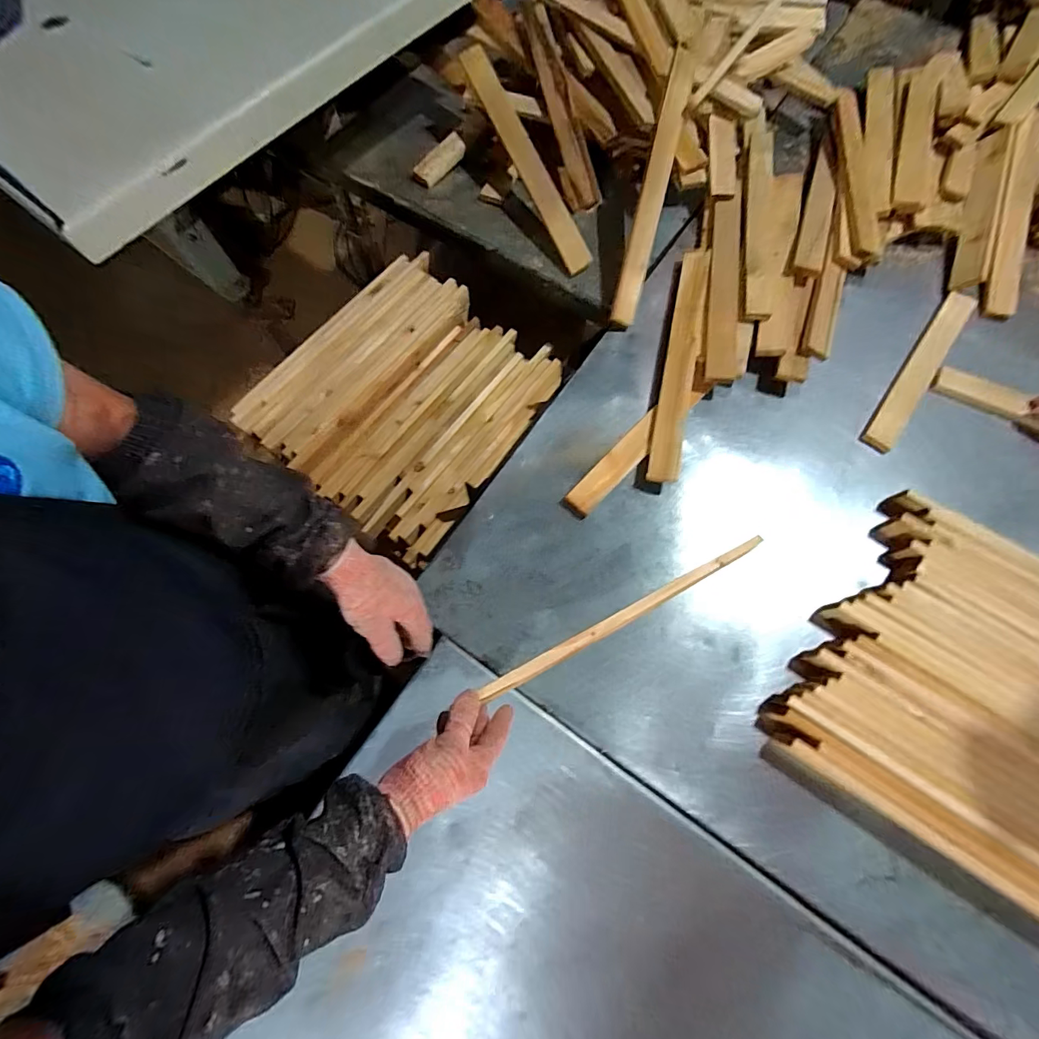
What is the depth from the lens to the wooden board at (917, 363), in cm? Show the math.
Edges: (966, 294), (872, 449)
True span across the line of sight ≈ 32.6 cm
Span in pixels = √((966 - 872)² + (449 - 294)²) = 181 px
Focal length ≈ 440 px
Depth = focal length × true span / span in pixels = 440 × 32.6 / 181 = 79.2 cm
